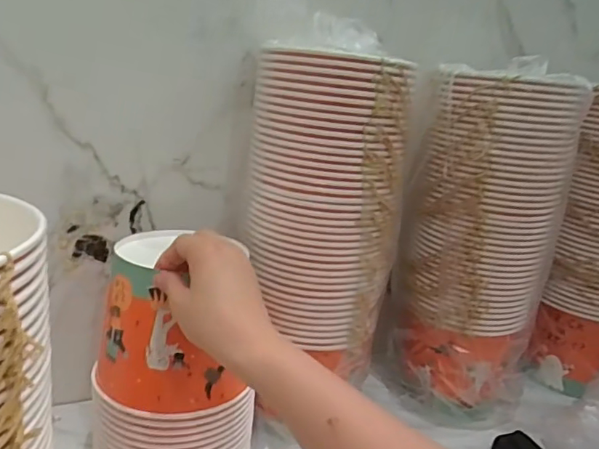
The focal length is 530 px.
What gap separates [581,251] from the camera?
2.309 feet

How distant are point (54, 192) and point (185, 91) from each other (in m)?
0.180

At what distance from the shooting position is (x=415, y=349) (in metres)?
0.689

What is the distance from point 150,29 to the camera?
1.825 feet

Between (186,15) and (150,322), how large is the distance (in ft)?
1.078

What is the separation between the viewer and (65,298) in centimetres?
60.0

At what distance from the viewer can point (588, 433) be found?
56.8cm

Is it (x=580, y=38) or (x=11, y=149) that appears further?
(x=580, y=38)

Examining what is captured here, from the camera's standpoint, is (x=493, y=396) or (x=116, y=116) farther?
(x=493, y=396)

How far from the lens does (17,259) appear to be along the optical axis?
0.254m

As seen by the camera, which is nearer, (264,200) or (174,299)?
(174,299)

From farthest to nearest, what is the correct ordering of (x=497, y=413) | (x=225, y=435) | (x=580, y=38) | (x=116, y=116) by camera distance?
1. (x=580, y=38)
2. (x=497, y=413)
3. (x=116, y=116)
4. (x=225, y=435)

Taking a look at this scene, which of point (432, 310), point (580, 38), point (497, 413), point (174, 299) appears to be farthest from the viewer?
point (580, 38)

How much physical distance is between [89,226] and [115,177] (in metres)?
0.063

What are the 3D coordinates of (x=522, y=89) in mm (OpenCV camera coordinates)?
(237, -144, 561)

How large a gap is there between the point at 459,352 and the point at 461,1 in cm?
64.7

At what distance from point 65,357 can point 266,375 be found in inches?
13.81

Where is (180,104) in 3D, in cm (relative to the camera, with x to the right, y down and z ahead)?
(-13.5, -13.6, 59.7)

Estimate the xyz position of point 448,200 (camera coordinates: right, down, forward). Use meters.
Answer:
(0.174, -0.028, 0.618)

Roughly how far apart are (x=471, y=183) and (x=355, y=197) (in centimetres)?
15.1

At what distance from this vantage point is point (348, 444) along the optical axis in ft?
1.057

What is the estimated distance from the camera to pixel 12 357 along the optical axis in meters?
0.255

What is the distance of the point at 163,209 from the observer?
626 millimetres
